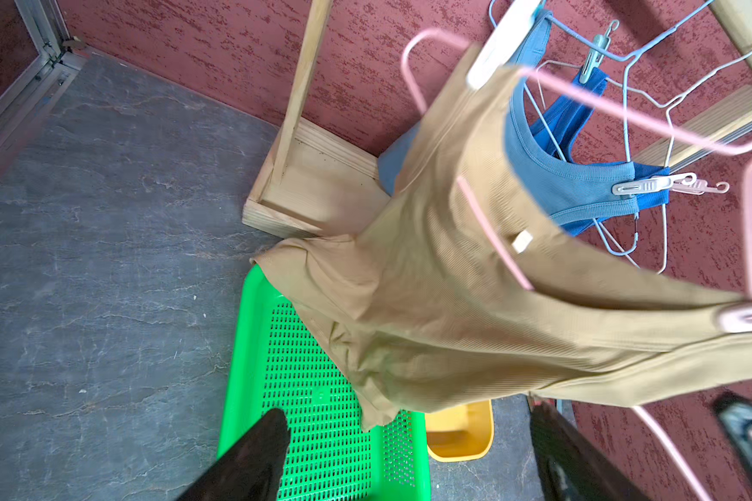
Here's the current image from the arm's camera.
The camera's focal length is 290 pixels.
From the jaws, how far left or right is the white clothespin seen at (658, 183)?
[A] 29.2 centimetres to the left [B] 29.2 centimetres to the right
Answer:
B
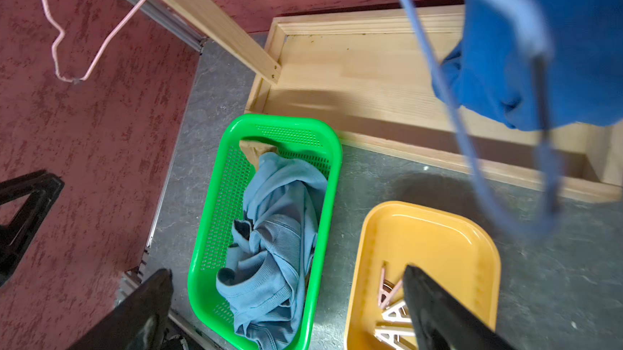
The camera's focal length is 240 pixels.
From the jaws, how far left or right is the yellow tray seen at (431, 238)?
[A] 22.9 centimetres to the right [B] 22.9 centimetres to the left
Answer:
A
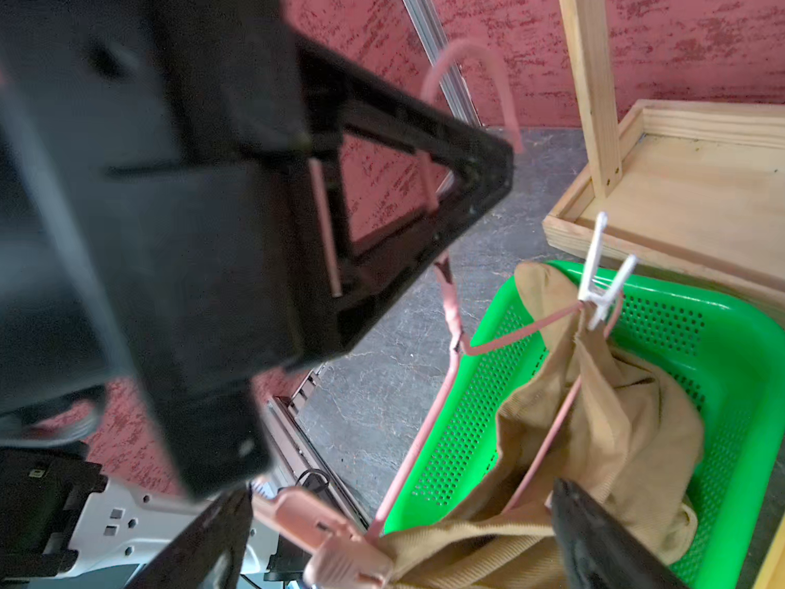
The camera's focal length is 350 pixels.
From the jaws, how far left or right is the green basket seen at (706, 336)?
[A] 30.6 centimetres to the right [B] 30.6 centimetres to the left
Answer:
A
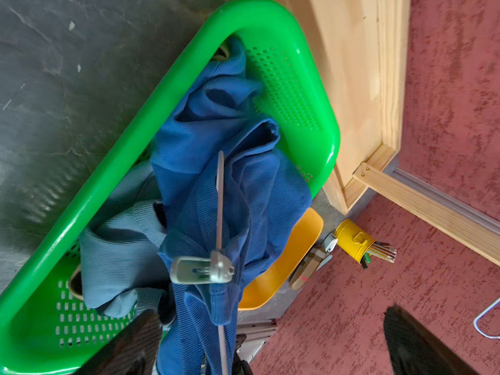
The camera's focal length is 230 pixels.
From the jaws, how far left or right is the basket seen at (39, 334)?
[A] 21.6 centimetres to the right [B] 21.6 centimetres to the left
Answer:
B
